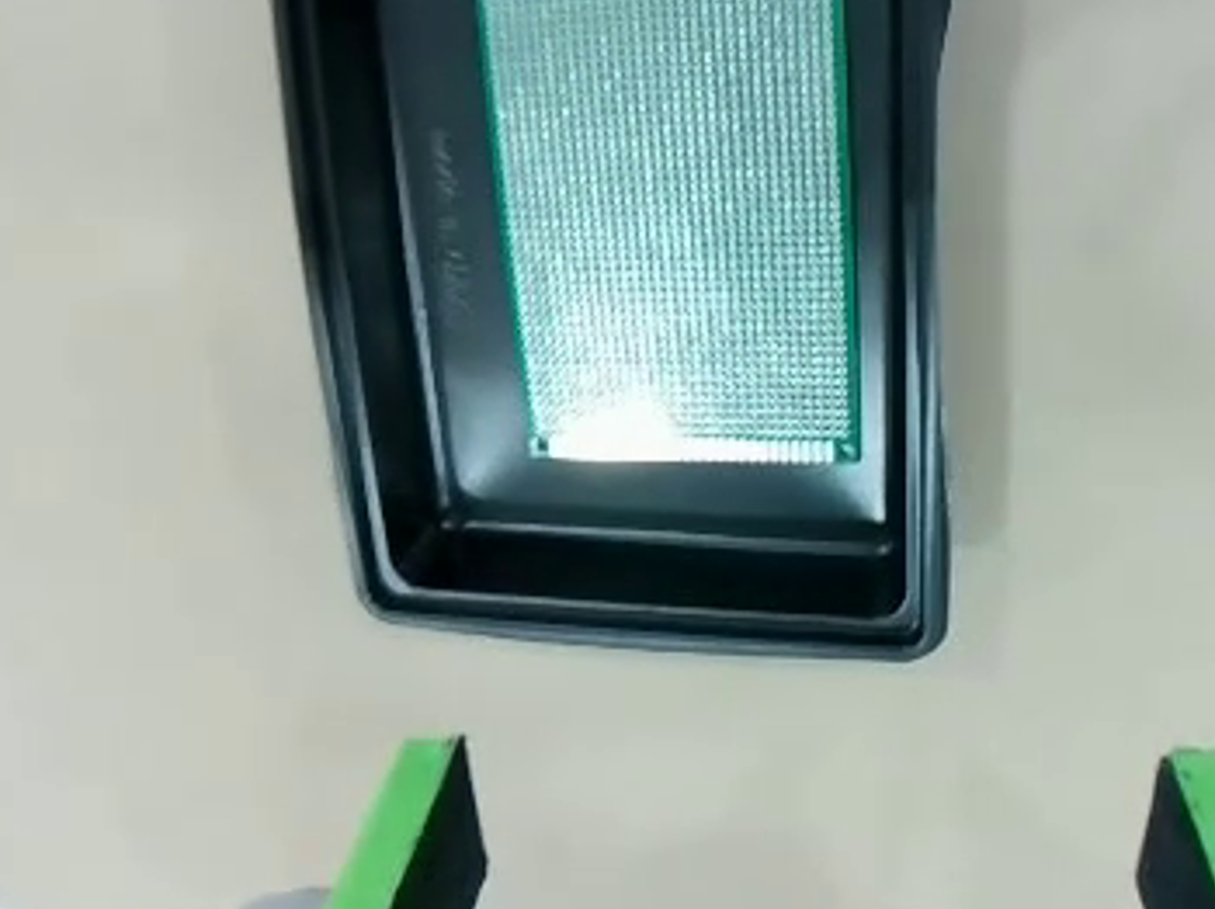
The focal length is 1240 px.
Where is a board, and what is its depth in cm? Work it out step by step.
Pixel: (678, 192)
Opposite edges: (500, 208), (847, 192)
Apparent span = sqrt((847 - 500)^2 + (208 - 192)^2) = 347 px
True span ≈ 7.9 cm
Distance from the camera = focal length * true span / apparent span = 1240 * 7.9 / 347 = 28.2 cm
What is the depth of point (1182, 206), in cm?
25.0
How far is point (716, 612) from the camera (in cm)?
27.5
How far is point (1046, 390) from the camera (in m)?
0.272
